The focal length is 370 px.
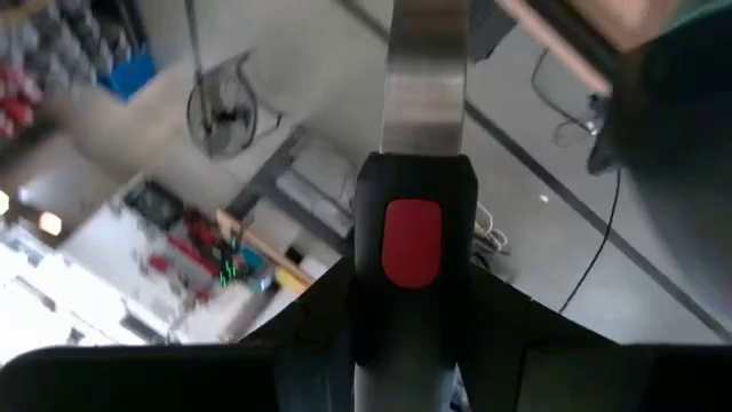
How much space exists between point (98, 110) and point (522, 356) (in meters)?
4.635

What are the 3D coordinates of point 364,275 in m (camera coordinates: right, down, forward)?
(-0.001, 0.015, 0.084)

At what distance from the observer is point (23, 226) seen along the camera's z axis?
388.4cm

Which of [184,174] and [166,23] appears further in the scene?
[184,174]

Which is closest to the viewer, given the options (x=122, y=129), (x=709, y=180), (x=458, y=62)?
(x=458, y=62)

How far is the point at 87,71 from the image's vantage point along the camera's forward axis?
103.71 inches

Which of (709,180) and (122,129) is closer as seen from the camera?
(709,180)

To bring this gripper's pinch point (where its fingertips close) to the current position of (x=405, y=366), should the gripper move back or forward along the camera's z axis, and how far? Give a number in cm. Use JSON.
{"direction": "back", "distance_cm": 2.3}

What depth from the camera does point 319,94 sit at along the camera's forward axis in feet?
7.116

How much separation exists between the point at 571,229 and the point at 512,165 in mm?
469

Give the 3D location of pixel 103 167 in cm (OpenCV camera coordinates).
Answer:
(-310.0, -48.8, 427.9)

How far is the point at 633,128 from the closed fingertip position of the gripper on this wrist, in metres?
0.097

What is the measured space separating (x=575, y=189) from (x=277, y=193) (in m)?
1.707

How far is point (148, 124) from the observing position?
3.525 meters

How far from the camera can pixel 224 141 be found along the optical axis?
236.5cm

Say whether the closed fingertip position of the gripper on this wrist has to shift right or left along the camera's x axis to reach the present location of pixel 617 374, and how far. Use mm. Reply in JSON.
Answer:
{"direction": "right", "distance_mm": 17}

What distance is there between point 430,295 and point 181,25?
2.908 m

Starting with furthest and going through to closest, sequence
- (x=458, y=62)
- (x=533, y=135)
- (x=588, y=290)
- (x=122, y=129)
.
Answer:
(x=122, y=129), (x=588, y=290), (x=533, y=135), (x=458, y=62)

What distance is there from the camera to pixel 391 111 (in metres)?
0.082

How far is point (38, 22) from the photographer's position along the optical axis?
209.8cm

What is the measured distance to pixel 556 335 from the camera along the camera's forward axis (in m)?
0.061

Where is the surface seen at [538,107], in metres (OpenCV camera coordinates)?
(0.662, -0.401, 1.443)

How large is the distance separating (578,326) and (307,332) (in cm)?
4.7

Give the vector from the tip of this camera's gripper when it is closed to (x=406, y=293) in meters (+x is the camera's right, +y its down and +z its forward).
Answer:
(-0.002, -0.001, -0.028)

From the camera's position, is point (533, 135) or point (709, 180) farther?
point (533, 135)

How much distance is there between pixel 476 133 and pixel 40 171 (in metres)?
4.610

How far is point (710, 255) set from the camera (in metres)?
0.128
